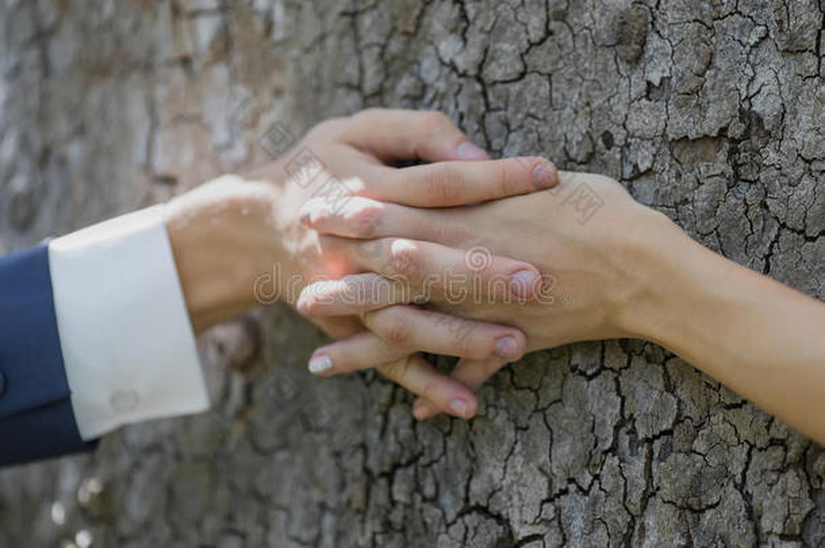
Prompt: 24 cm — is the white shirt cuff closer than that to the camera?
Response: No.

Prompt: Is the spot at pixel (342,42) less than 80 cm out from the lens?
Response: Yes.

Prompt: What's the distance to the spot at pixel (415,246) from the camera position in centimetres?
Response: It's roughly 50.4 cm from the lens.

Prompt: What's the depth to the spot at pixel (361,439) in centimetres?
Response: About 59.6 cm.

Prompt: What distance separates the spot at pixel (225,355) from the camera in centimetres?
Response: It's about 64.4 cm away.

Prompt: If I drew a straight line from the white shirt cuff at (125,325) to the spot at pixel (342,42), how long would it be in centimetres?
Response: It's about 17.7 cm.

